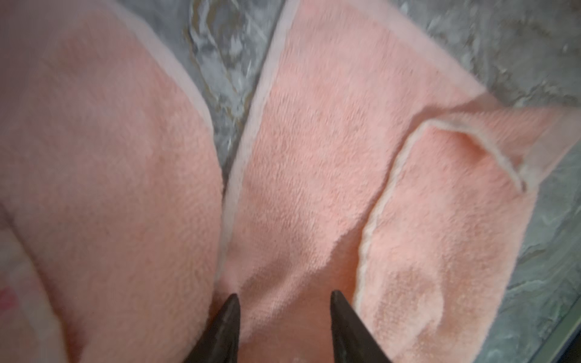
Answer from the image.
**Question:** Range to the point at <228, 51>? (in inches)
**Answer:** 4.1

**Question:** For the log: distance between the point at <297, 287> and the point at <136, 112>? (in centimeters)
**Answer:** 11.5

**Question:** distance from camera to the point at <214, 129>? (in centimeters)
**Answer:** 10.4

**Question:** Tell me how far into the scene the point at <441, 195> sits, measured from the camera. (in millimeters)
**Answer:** 129

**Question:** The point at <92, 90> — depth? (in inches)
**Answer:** 3.4

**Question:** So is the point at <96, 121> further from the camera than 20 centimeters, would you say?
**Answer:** no

